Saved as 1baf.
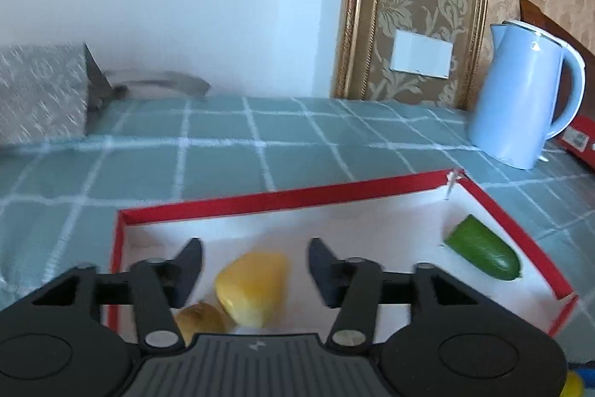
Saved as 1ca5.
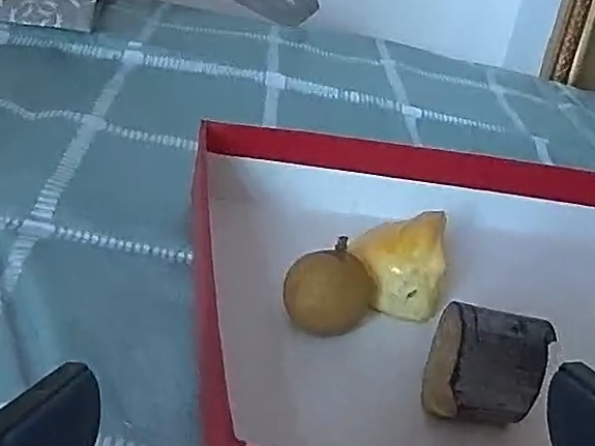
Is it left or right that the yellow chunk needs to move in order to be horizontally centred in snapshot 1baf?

right

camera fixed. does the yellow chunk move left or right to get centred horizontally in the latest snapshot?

left

